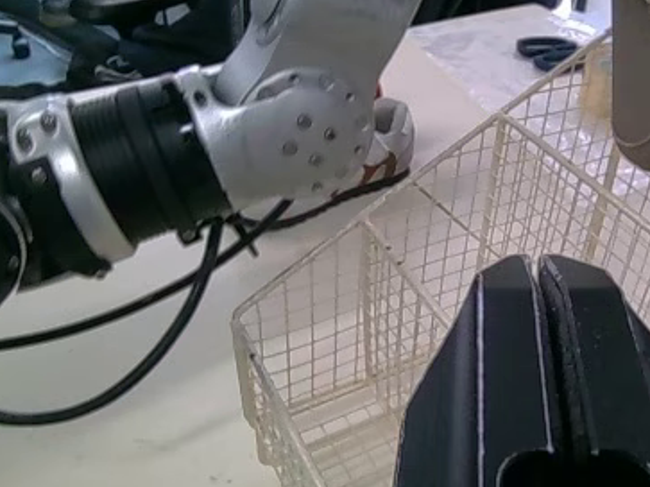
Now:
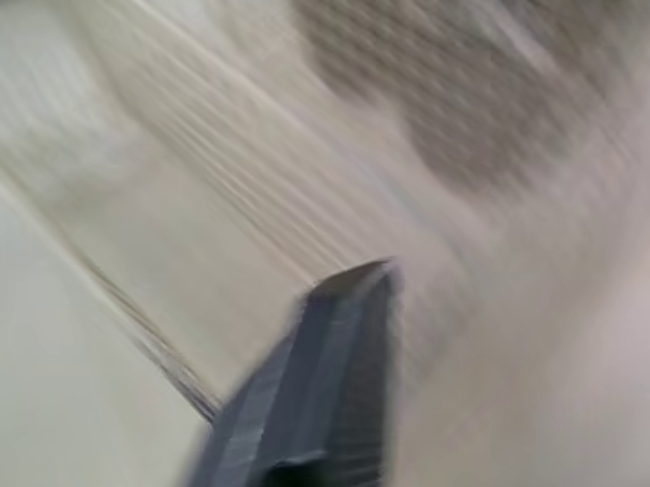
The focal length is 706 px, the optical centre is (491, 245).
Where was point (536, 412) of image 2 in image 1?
out of view
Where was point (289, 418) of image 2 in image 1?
on the gripper
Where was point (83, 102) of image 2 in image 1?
[337, 378]
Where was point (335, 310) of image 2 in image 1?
on the gripper
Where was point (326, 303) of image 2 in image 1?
on the gripper
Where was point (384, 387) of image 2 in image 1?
on the gripper
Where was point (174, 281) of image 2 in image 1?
out of view
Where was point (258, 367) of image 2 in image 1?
on the gripper
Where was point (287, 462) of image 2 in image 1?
on the gripper
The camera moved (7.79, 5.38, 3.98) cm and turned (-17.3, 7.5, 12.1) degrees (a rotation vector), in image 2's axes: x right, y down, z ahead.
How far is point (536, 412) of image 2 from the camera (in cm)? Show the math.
In image 1: out of view, so can't triangulate
Depth by eye ~ 28.1 cm
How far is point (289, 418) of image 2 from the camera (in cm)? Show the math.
In image 1: it moves with the camera, so can't triangulate
Depth by eye ~ 6.7 cm
